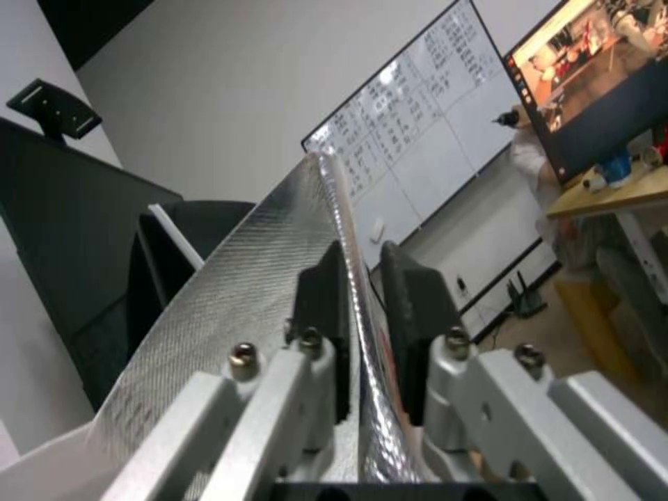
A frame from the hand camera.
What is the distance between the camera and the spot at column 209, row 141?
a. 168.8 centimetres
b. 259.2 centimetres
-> b.
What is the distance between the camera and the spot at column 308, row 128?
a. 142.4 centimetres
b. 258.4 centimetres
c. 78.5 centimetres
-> b.
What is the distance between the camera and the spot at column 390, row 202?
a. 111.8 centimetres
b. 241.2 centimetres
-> b.
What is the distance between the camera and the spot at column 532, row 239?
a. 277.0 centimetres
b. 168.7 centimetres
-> a.
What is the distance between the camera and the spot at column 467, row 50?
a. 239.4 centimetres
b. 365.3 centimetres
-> a.
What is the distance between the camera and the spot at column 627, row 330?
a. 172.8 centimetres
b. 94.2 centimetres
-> a.
